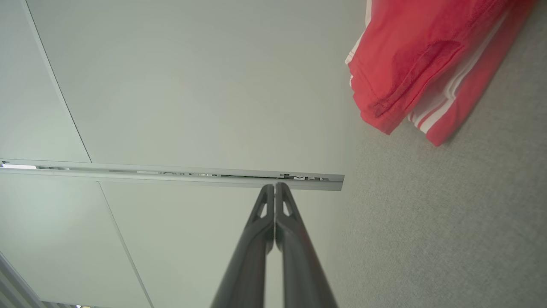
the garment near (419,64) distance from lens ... 19 centimetres
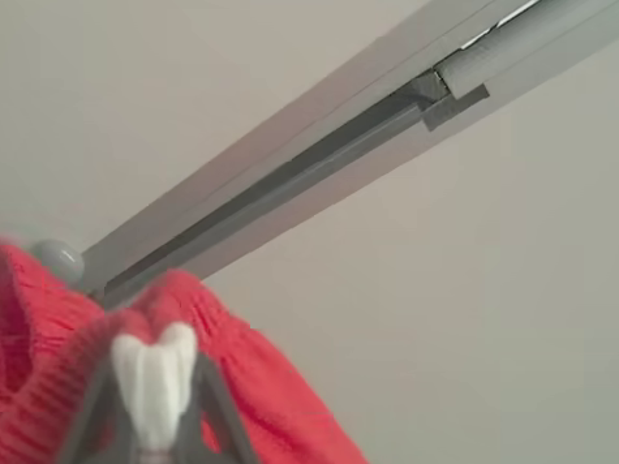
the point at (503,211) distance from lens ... 43 centimetres
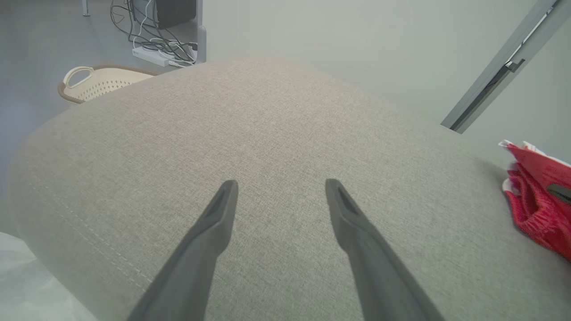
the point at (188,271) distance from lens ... 6 centimetres
